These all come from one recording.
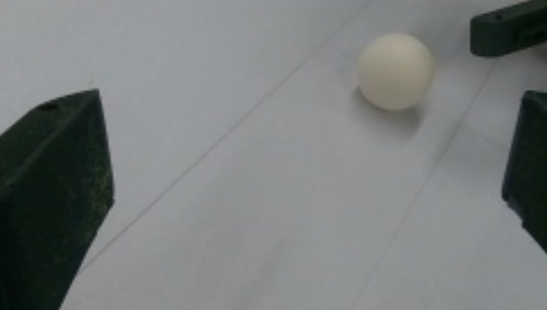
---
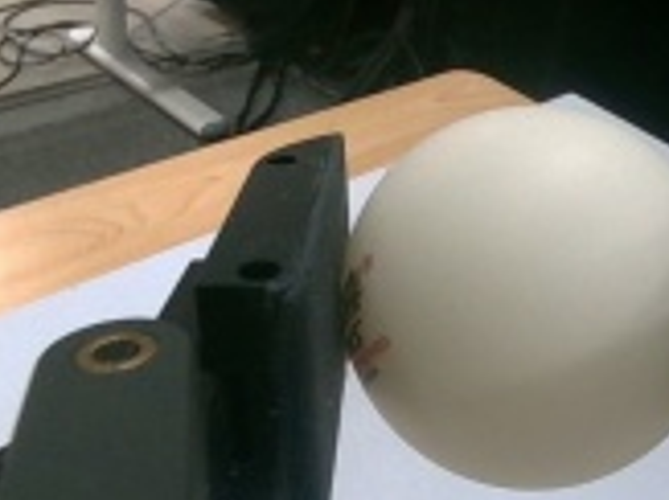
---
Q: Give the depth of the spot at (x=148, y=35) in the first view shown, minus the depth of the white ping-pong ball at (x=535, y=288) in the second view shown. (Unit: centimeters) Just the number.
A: 18.0
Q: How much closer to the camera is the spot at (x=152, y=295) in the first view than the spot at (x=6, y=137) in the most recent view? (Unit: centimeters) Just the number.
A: 168.1
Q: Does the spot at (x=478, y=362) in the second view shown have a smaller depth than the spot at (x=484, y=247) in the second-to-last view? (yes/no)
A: yes
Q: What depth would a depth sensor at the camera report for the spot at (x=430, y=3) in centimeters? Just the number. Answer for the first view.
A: 35.3
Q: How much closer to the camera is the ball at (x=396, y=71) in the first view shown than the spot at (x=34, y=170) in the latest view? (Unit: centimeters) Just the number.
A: 152.9
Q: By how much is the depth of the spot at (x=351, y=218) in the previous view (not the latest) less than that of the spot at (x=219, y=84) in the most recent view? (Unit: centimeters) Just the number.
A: 194.2
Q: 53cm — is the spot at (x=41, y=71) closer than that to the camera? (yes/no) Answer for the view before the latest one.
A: yes
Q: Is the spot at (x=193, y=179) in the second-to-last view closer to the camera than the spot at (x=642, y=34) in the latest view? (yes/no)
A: yes
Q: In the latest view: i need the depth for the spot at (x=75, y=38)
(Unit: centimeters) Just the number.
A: 223.7
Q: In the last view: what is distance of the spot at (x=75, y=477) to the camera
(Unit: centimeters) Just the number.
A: 6.5
